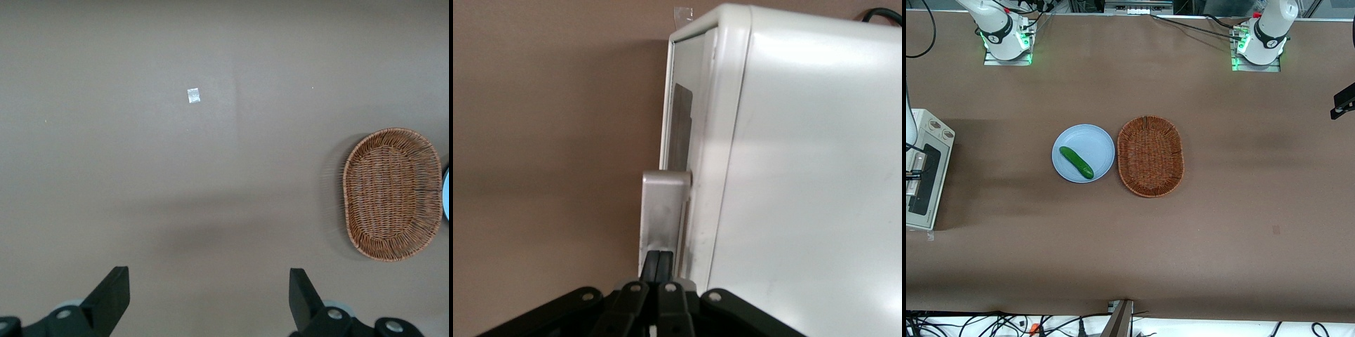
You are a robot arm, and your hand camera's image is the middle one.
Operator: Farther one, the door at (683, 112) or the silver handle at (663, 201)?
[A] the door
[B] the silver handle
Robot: [A]
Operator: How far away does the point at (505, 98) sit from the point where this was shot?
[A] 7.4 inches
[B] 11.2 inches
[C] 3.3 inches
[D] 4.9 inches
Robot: [B]
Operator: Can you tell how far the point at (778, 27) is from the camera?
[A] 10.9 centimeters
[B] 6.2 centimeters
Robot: [A]
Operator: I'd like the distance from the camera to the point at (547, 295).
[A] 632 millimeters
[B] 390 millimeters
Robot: [B]
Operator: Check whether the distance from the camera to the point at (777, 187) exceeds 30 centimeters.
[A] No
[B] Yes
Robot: [A]
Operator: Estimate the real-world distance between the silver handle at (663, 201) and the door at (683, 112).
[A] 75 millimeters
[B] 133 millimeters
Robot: [A]
